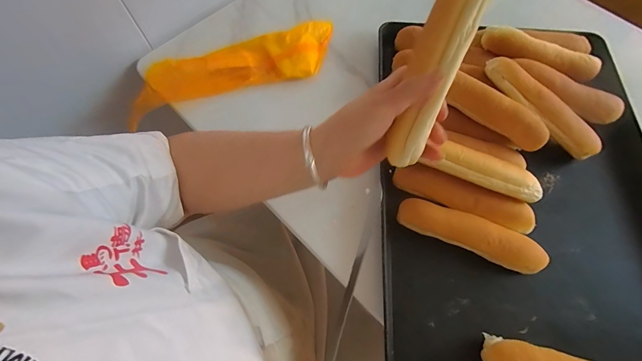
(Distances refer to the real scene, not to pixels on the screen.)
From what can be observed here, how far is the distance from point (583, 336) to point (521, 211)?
163 millimetres

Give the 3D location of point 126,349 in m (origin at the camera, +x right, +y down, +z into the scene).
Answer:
(-0.125, 0.108, 0.195)

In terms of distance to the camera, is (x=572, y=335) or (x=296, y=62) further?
(x=296, y=62)

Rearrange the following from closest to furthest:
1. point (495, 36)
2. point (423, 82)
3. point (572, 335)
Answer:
point (423, 82), point (572, 335), point (495, 36)

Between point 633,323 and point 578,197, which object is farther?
point 578,197

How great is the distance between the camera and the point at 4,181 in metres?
0.175

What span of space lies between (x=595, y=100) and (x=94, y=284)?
641mm

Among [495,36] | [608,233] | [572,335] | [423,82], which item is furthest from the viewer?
[495,36]

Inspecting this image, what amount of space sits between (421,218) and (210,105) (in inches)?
14.07

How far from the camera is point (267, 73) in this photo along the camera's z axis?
506 millimetres

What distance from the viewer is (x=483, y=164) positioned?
0.386 meters

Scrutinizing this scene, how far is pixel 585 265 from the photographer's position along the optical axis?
400 mm

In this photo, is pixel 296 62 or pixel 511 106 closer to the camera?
pixel 511 106

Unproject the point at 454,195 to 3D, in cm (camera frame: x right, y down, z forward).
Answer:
(17.9, 2.0, 40.8)

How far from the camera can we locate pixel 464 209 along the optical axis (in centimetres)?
40.4

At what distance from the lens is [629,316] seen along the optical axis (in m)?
0.375

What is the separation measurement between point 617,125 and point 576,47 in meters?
0.141

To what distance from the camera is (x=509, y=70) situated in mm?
445

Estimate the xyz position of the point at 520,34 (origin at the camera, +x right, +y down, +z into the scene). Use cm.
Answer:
(30.9, -22.7, 47.2)

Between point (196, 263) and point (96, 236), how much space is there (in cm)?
8.6

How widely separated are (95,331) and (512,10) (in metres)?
0.787

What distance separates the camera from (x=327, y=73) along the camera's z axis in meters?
0.492

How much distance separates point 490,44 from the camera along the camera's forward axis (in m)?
0.481
